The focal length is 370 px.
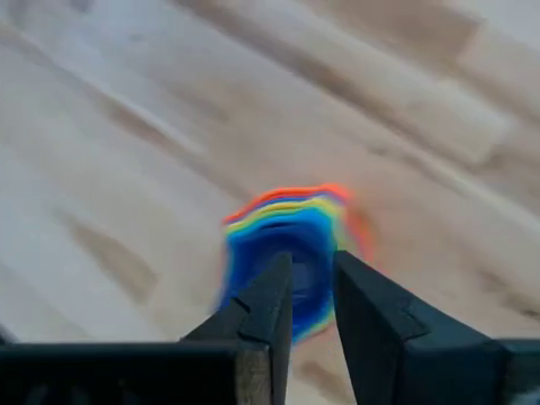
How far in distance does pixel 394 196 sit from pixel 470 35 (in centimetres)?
11.4

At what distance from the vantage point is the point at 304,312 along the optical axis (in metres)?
0.19

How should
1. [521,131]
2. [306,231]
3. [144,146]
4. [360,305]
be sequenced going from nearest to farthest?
1. [360,305]
2. [306,231]
3. [521,131]
4. [144,146]

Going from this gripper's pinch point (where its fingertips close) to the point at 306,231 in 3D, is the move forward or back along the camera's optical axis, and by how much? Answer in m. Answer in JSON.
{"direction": "forward", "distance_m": 0.077}

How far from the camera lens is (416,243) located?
0.24 metres

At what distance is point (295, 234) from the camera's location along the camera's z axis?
0.615ft

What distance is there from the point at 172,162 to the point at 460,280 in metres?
0.22

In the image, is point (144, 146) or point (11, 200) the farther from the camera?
point (11, 200)

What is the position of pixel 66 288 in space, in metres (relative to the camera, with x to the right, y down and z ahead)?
(-0.170, 0.072, 0.309)

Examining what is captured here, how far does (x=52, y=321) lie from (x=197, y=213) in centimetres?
16.3

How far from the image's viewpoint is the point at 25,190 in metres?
0.32

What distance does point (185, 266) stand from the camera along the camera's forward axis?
0.922ft

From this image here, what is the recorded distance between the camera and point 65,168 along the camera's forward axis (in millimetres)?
309

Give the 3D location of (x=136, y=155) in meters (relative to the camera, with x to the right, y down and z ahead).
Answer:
(-0.105, -0.037, 0.292)

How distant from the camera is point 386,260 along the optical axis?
9.59 inches

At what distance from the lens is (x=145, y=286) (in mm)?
290

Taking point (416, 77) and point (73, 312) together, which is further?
point (73, 312)

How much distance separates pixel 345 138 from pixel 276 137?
0.05 meters

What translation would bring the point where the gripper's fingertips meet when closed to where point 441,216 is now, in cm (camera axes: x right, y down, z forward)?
(9.8, -1.0, 12.6)

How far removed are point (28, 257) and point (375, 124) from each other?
30.5 centimetres

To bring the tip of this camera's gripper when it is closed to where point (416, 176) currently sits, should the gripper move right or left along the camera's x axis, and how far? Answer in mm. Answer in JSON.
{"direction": "right", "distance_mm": 83}

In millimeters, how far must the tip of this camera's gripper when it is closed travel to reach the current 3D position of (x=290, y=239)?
80

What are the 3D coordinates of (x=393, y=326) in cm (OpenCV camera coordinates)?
(2.2, 2.2, 6.3)

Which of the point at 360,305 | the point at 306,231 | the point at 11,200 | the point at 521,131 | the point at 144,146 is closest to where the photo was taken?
the point at 360,305

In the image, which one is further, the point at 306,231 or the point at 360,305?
the point at 306,231

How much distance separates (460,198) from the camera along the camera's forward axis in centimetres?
23.2

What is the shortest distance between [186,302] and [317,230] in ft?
0.47
